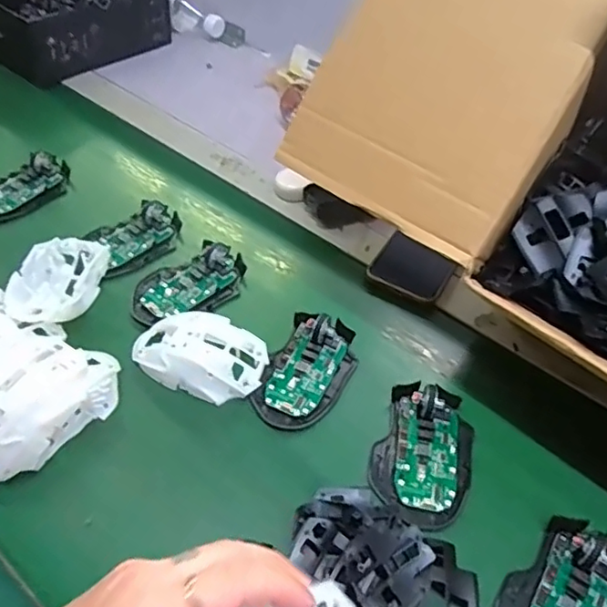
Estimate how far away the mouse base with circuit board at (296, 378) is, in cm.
49.3
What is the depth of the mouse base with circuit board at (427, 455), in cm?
44.5
